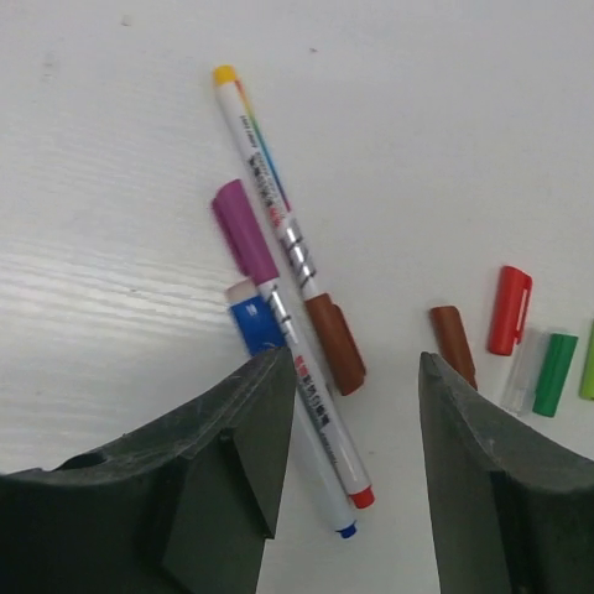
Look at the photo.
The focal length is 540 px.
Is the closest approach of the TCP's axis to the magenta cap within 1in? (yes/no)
No
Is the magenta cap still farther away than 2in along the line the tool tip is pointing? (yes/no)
Yes
